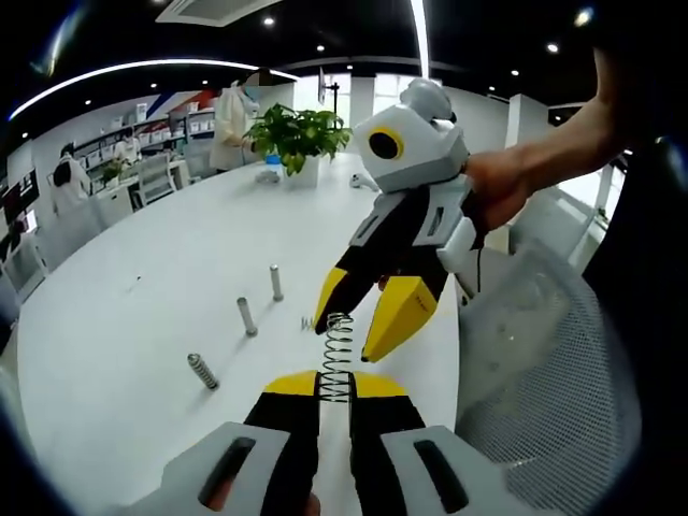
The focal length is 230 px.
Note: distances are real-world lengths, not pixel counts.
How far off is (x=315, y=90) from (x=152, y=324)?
618.6cm

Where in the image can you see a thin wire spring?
(337, 355)

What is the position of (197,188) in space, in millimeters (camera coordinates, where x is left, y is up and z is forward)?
(686, 384, 908)

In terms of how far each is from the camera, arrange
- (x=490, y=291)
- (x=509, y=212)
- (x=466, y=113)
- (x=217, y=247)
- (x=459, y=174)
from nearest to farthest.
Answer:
(x=459, y=174)
(x=509, y=212)
(x=490, y=291)
(x=217, y=247)
(x=466, y=113)

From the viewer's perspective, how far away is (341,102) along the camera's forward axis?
4605mm

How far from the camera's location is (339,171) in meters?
1.115

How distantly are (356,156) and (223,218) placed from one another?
56.41 inches

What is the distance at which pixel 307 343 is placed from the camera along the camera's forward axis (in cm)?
26.8

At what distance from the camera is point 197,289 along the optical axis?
13.21 inches

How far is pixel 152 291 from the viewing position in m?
0.318

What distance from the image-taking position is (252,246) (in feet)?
1.493

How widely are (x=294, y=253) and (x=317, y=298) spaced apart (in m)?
0.137

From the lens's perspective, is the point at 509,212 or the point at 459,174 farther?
the point at 509,212

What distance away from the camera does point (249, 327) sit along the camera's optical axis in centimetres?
26.3

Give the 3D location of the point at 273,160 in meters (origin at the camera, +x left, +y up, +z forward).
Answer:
(0.413, 0.683, 1.303)

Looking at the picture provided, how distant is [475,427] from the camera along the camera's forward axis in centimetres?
18.2

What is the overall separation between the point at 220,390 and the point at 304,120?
0.779m

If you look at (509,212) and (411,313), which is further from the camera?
(509,212)
